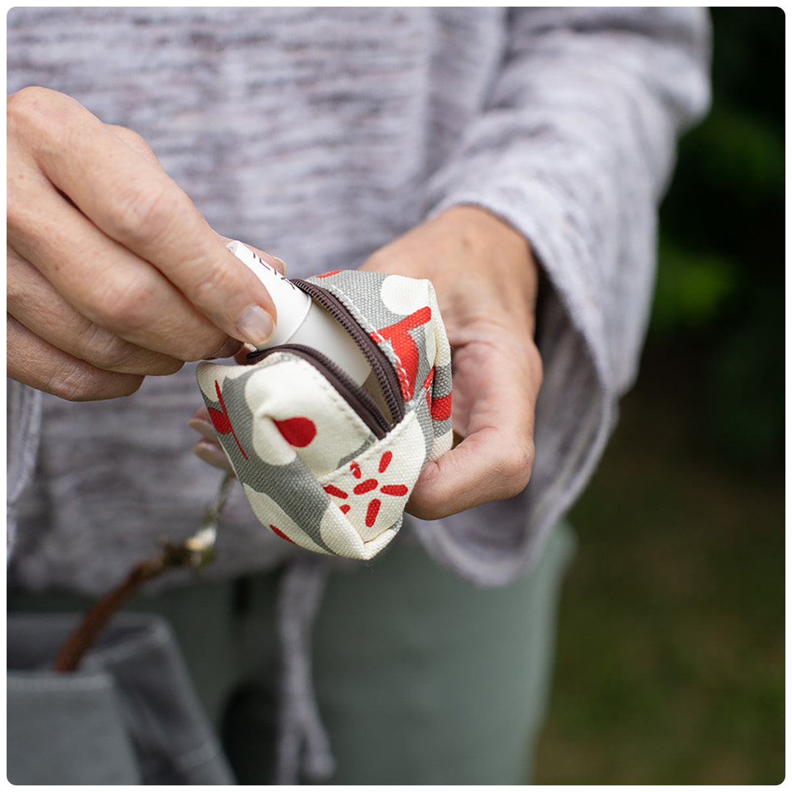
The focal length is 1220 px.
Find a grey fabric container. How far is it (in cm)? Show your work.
Location: (106, 708)
Opposite edges: (8, 674), (220, 748)
Apparent size = √((220 - 8)² + (748 - 674)²) = 225 px
True size ≈ 8.6 cm
Depth = focal length × true size / apparent size = 1220 × 8.6 / 225 = 46.6 cm
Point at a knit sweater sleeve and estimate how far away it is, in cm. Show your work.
Location: (577, 230)
Opposite edges: (510, 578), (613, 12)
Apparent size = √((613 - 510)² + (578 - 12)²) = 575 px
True size ≈ 22.3 cm
Depth = focal length × true size / apparent size = 1220 × 22.3 / 575 = 47.3 cm
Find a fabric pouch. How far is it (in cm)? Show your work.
Location: (339, 422)
Opposite edges: (280, 534), (410, 280)
Apparent size = √((410 - 280)² + (534 - 280)²) = 285 px
True size ≈ 8.4 cm
Depth = focal length × true size / apparent size = 1220 × 8.4 / 285 = 36.0 cm
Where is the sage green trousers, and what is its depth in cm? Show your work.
Location: (381, 666)
Opposite edges: (8, 606), (547, 674)
Apparent size = √((547 - 8)² + (674 - 606)²) = 543 px
True size ≈ 24.4 cm
Depth = focal length × true size / apparent size = 1220 × 24.4 / 543 = 54.8 cm
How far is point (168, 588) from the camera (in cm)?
50.5
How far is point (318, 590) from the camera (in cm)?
51.2
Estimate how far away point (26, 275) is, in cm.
35.1
